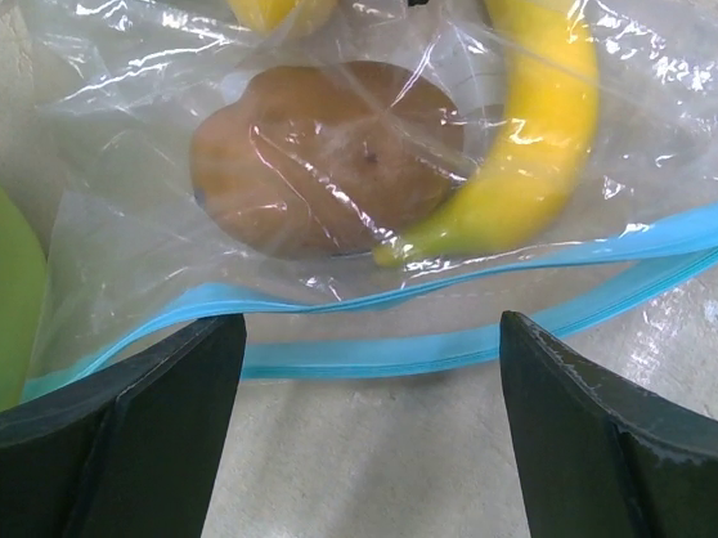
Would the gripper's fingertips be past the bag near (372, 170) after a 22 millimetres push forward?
No

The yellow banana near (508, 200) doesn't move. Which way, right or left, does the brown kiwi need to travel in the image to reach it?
right

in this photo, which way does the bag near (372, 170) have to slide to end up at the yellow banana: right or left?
right

